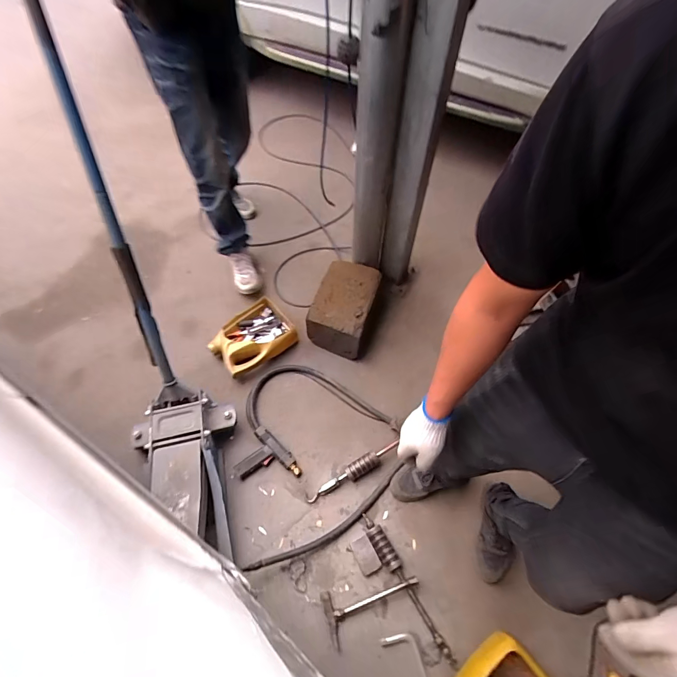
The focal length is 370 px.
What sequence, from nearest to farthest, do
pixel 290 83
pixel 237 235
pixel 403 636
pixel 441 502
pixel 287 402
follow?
pixel 403 636 < pixel 441 502 < pixel 287 402 < pixel 237 235 < pixel 290 83

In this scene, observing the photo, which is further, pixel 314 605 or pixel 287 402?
pixel 287 402

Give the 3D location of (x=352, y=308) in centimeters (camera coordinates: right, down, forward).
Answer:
(5.0, -10.4, 130.3)

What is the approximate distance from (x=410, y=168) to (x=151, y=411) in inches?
41.95

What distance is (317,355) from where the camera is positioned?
4.524 ft

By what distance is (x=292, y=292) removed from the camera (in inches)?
59.57

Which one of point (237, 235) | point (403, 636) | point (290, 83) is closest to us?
point (403, 636)

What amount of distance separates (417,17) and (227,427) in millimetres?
1170

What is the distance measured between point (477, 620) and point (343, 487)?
0.484 m

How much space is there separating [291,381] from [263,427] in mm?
190

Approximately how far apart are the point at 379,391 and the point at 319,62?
5.620 ft

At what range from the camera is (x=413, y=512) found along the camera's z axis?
1122 millimetres

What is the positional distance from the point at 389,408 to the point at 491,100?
1.429 metres

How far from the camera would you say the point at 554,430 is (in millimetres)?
577

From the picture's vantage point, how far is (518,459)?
63.5cm

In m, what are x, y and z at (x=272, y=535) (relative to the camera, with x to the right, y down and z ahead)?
(-0.195, 0.578, 1.091)

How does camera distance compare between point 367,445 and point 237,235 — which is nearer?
point 367,445

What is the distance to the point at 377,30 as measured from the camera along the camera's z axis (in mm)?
787

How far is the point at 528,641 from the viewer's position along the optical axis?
97.2cm

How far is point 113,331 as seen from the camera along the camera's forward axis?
144.0 cm

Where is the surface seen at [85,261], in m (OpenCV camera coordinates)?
(-1.113, -0.339, 1.634)

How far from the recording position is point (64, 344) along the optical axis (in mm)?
1371
